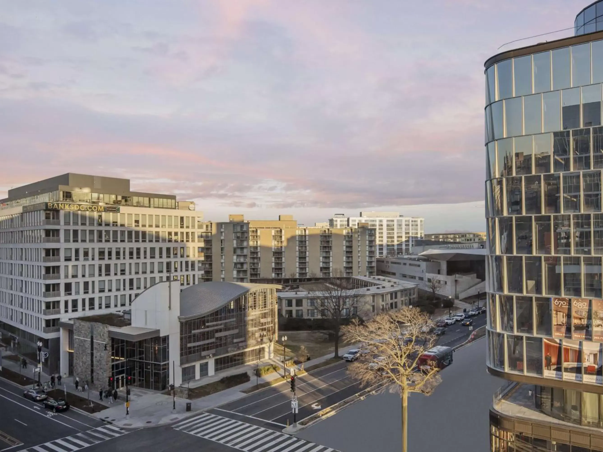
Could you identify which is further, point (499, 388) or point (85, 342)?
point (85, 342)

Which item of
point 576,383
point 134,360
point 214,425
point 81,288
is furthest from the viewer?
point 81,288

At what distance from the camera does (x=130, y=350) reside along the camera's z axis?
53323 millimetres

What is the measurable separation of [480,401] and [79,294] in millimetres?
51994

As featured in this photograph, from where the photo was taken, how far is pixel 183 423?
4243 centimetres

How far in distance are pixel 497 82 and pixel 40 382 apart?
56.5 metres

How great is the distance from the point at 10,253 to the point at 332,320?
50.4 m

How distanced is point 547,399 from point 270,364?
123ft

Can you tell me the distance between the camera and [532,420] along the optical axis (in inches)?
1146

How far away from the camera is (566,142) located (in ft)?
94.0

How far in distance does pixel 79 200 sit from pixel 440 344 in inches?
2267

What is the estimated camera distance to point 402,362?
3354 cm

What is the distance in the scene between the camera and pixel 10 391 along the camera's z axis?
173 ft

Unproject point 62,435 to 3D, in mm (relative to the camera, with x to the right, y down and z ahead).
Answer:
(-19706, 17301, 40117)

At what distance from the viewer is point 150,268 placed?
74839mm

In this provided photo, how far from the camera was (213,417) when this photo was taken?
4379cm

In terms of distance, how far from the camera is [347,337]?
5195 cm

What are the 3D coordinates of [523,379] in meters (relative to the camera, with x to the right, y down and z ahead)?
(13.74, 9.49, 29.65)

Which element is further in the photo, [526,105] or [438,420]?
[438,420]

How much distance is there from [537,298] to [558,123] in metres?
10.8

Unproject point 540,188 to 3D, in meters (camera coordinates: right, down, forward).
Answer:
(14.71, -2.28, 29.38)

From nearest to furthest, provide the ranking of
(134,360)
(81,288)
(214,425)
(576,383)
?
(576,383) < (214,425) < (134,360) < (81,288)

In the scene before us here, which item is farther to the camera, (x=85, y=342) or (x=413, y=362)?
(x=85, y=342)
